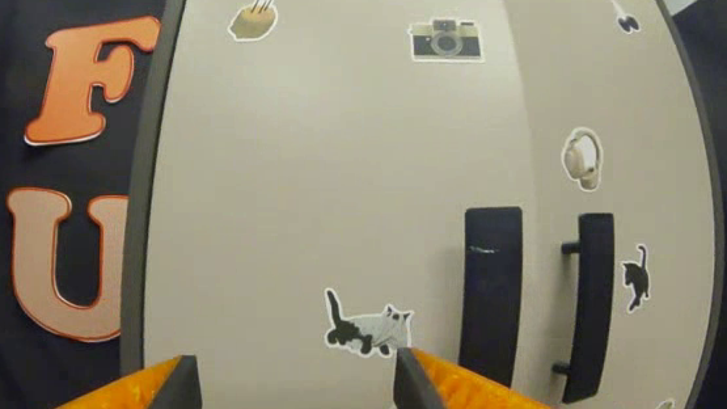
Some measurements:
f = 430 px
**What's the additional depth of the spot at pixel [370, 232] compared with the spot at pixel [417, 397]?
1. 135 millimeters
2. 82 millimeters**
1

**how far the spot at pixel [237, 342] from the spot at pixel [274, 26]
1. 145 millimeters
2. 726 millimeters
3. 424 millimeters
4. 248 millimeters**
4

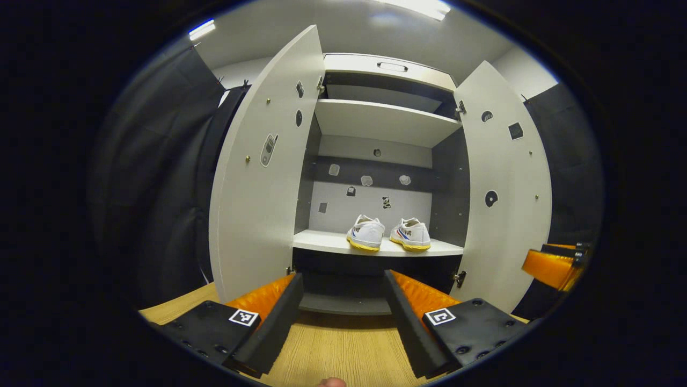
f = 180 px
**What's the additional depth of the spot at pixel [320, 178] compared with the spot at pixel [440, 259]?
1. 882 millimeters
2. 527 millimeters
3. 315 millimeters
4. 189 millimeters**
4

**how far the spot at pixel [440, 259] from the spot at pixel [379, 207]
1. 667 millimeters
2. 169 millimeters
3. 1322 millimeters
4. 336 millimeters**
4

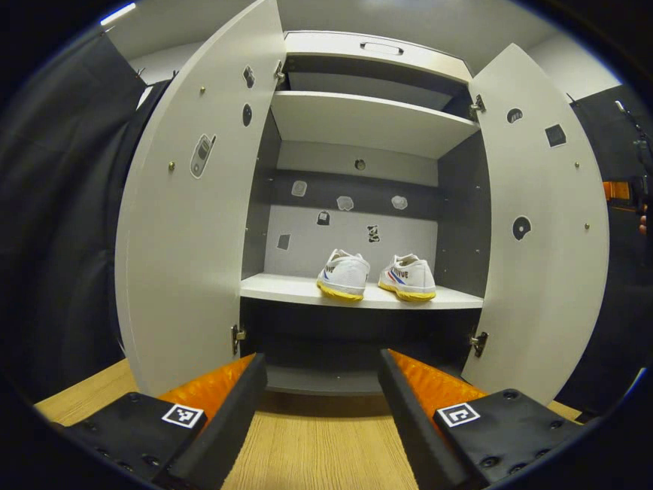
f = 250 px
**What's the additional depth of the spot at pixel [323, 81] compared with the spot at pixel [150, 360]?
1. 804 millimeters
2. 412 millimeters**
2

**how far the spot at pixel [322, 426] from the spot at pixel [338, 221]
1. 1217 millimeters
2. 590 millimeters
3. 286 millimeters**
2

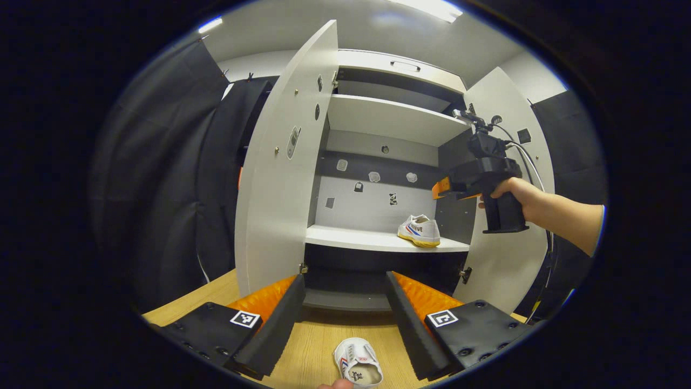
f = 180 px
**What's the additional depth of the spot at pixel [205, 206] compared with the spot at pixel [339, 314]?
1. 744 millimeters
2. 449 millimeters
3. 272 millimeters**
3

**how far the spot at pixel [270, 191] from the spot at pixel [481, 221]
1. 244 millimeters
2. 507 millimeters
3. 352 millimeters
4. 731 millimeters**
2

